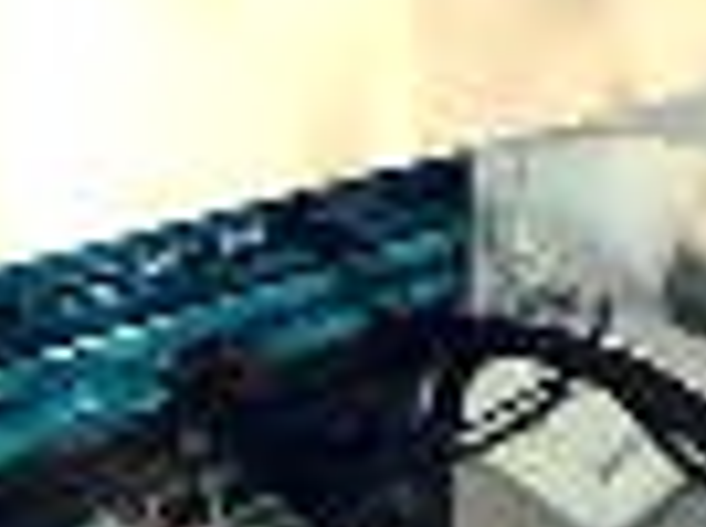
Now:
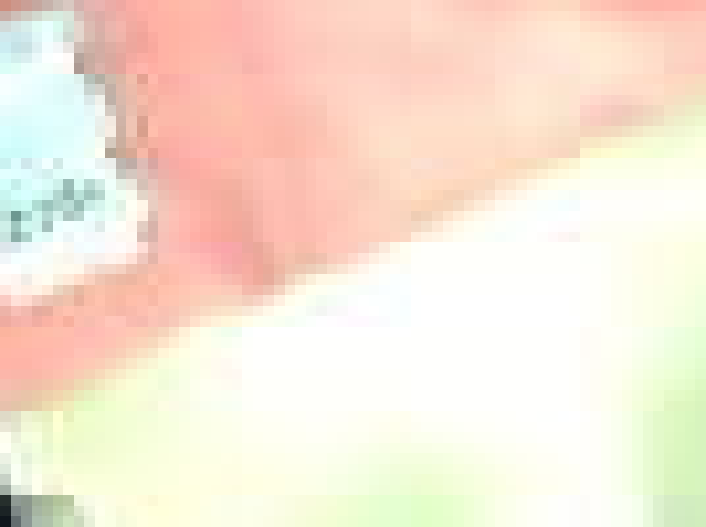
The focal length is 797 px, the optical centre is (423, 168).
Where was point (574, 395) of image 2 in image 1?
out of view
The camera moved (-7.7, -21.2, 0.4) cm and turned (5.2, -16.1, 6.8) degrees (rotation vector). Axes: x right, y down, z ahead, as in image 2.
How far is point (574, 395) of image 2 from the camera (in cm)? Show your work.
Match in image 1: out of view, so can't triangulate
Depth: about 26.5 cm
